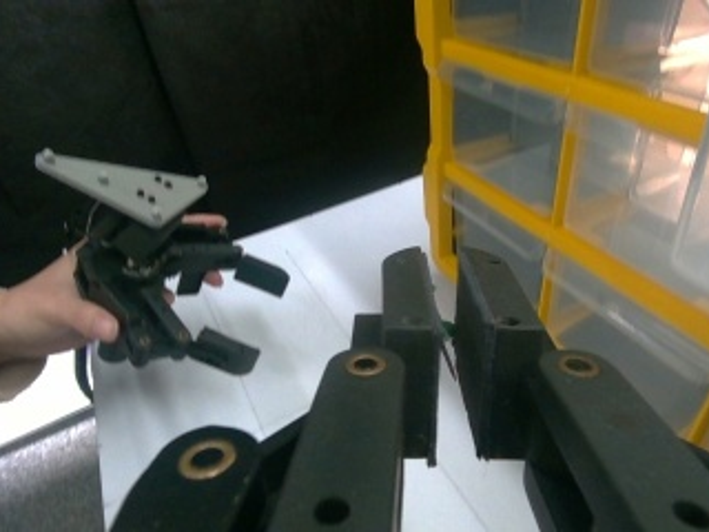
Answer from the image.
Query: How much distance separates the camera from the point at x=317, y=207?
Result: Roughly 1361 mm.
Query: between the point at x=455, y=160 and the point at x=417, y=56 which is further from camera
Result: The point at x=417, y=56.
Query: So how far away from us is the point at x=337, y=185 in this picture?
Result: Roughly 1349 mm.
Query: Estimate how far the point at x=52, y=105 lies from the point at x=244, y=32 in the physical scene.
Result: Roughly 411 mm.
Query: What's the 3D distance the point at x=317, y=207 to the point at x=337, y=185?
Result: Roughly 83 mm.
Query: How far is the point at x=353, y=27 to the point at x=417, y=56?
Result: Roughly 197 mm.
